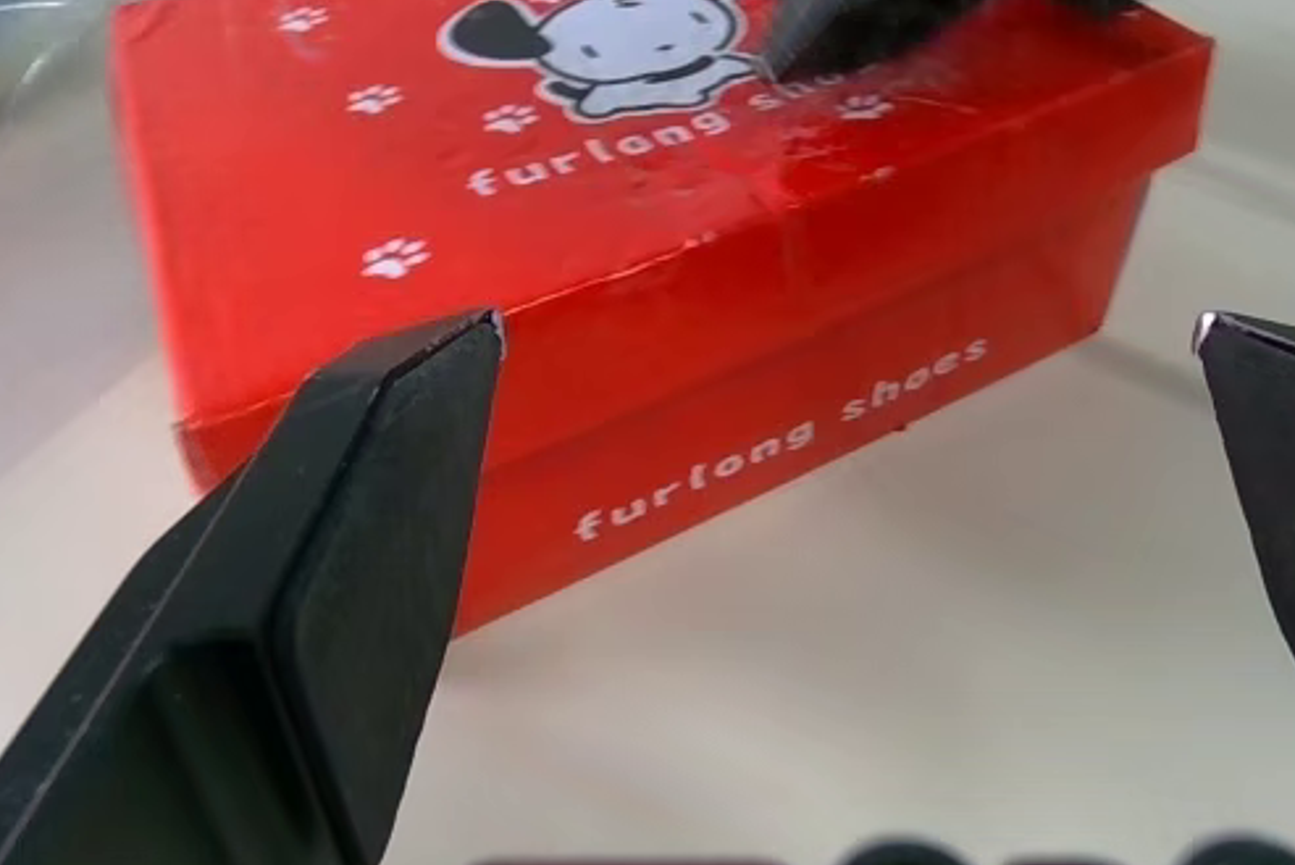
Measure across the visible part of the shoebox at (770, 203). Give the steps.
True span ≈ 20.1 cm
Opposite edges: (167, 347), (1202, 101)
Span in the image = √((1202 − 167)² + (347 − 101)²) = 1064 px
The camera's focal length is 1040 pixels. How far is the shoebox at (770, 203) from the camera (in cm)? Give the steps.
Depth = focal length × true span ÷ span in the image = 1040 × 20.1 ÷ 1064 = 19.6 cm
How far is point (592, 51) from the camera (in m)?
0.222
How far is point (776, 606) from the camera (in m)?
0.205
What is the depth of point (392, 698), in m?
0.073
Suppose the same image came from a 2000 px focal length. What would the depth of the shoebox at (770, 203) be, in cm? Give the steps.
Depth = focal length × true span ÷ span in the image = 2000 × 20.1 ÷ 1064 = 37.8 cm
